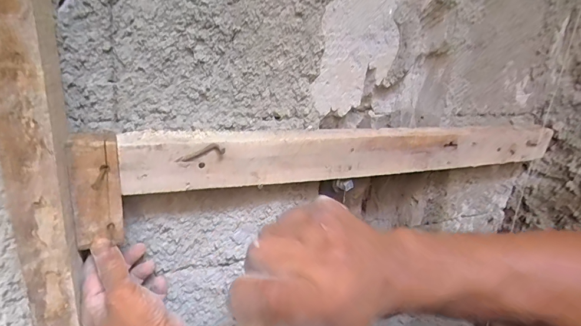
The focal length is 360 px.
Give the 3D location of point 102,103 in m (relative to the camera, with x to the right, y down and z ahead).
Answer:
(-0.192, -0.060, 0.366)

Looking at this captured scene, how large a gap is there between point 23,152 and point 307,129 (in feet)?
0.995

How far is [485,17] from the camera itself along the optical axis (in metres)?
0.542

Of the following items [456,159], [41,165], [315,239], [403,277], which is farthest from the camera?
[456,159]

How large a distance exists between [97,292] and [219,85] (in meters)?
0.255

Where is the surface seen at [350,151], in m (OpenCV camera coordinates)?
(0.079, -0.015, 0.469)

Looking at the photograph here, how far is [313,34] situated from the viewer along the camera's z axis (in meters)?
0.434

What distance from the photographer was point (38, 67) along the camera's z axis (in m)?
0.278

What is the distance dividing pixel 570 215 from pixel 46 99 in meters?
0.789

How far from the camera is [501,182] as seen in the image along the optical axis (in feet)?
2.278

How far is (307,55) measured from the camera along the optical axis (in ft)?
1.436

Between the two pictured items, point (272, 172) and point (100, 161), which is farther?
point (272, 172)

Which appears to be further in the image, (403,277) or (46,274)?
(46,274)

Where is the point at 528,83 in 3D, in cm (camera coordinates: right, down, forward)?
(41.7, -14.0, 62.8)

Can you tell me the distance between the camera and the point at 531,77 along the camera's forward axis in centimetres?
62.2

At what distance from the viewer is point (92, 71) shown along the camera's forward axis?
35.2cm

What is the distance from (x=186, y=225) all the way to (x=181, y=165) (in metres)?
0.102

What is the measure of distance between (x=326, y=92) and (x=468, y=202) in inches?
15.33

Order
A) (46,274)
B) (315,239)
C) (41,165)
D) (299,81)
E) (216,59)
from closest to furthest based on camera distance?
(315,239)
(41,165)
(46,274)
(216,59)
(299,81)

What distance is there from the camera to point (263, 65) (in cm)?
42.3

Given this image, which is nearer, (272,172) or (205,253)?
(272,172)

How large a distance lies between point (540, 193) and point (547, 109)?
6.23 inches

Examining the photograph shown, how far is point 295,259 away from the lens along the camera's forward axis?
0.729 ft
